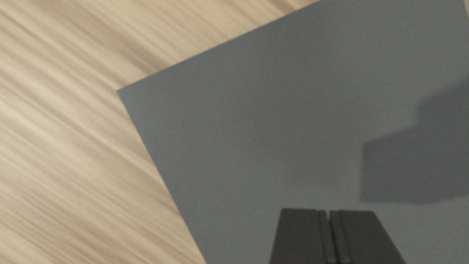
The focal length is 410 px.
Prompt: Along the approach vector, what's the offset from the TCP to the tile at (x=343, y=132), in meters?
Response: 0.032

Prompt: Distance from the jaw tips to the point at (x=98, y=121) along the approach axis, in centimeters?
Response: 3.7

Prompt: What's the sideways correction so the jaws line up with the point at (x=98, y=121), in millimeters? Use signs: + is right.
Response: -73

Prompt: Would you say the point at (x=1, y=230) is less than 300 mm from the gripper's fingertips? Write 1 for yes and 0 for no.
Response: 1

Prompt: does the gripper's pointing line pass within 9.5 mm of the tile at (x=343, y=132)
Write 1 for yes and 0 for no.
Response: 0

